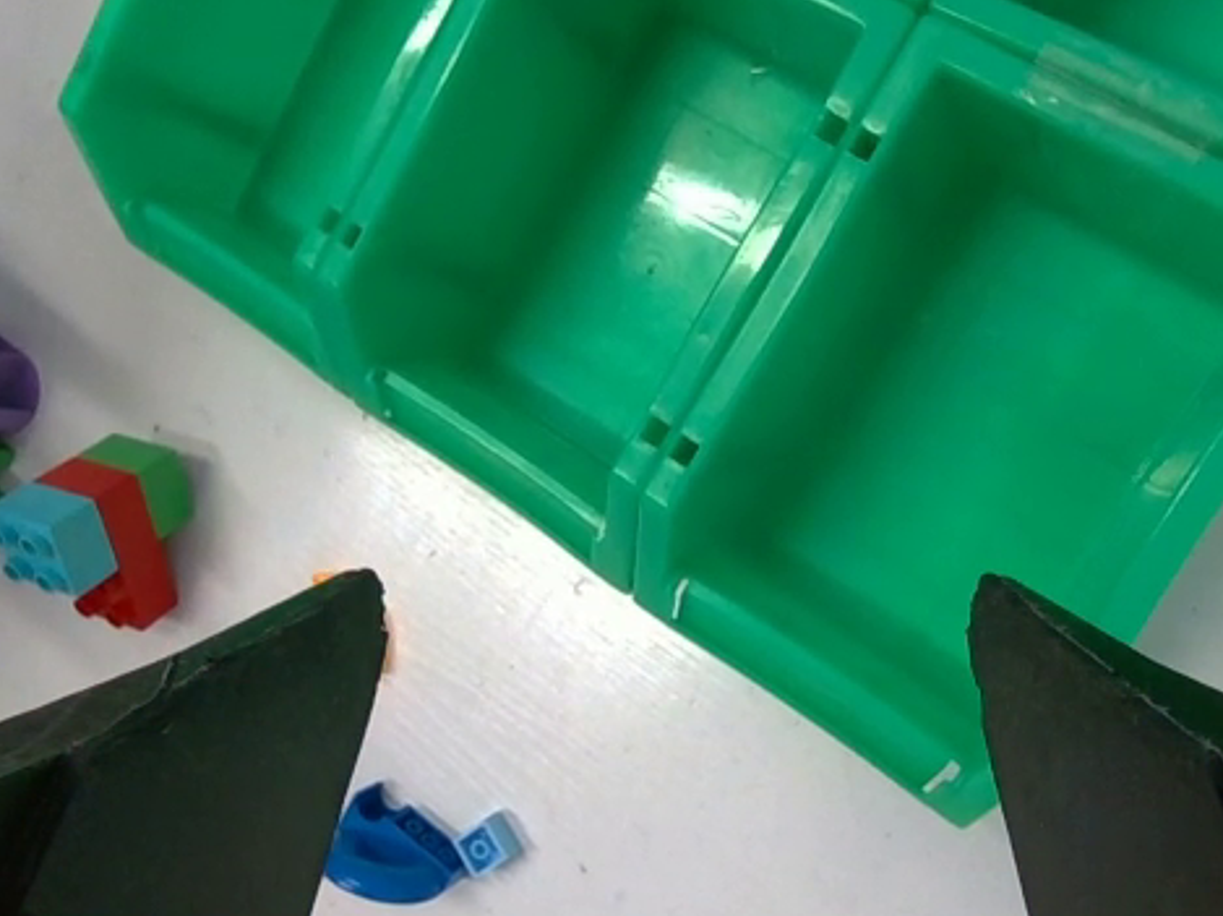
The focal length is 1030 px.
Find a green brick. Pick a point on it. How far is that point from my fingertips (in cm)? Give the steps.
Where the fingertips would meet: pixel (672, 597), depth ≈ 14.9 cm
Green brick: pixel (147, 460), depth ≈ 39.1 cm
Forward = object depth − fingertip depth = 39.1 − 14.9 = 24.2 cm
Right of the fingertips ≈ -21.0 cm
Down from the fingertips ≈ -2.2 cm
Total distance = √(forward² + right² + down²) = √(24.2² + (-21.0)² + (-2.2)²) = 32.1 cm
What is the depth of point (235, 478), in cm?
40.6
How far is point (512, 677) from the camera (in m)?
0.370
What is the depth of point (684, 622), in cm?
31.0
